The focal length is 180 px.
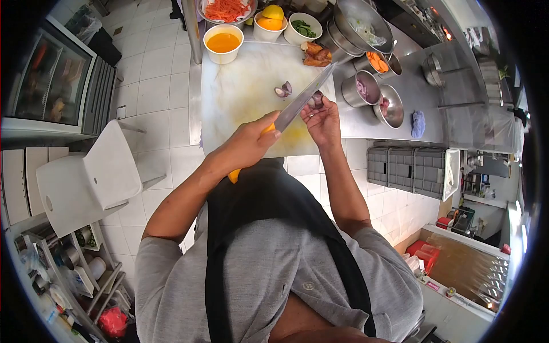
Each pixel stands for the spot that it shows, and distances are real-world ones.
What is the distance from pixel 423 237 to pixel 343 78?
9.700ft

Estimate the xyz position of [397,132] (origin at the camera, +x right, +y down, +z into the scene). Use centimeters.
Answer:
(55.7, -17.1, 58.6)

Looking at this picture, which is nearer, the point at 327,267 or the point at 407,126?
the point at 327,267

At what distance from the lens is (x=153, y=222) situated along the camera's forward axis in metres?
0.27

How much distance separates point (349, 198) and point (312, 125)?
195 millimetres

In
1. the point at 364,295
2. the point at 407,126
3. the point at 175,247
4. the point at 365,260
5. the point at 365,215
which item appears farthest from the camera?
the point at 407,126

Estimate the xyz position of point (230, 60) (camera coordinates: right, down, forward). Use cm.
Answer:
(-9.7, -29.9, 39.1)

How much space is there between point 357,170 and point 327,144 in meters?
1.42

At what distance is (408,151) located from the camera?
3.477 feet

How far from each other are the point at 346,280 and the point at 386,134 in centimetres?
62.0

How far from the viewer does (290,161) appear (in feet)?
4.59

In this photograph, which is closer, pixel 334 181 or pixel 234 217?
pixel 234 217

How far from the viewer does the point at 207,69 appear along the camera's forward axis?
1.266 feet

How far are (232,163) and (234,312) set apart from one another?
21.9 cm

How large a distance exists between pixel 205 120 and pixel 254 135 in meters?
0.19

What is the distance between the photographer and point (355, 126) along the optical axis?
54.2 centimetres

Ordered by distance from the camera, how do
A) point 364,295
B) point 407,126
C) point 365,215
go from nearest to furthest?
point 364,295 < point 365,215 < point 407,126

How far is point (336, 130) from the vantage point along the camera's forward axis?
0.37 metres

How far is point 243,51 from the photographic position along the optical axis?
15.70 inches

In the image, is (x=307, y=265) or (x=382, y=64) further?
(x=382, y=64)

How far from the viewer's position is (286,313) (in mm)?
131

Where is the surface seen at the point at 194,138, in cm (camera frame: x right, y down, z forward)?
(-18.9, -9.0, 42.9)

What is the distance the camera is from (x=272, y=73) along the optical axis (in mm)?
430
